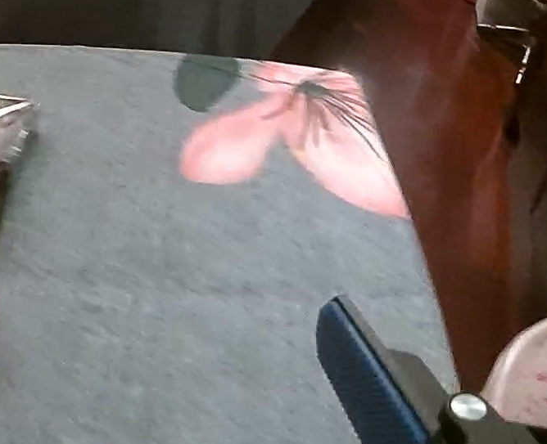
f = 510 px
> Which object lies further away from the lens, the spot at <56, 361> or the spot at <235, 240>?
the spot at <235, 240>
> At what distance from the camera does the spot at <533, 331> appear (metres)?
0.352 meters
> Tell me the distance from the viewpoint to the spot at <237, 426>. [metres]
0.188 meters
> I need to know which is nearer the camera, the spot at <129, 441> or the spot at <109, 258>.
the spot at <129, 441>
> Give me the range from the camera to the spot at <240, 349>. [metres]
0.212 meters
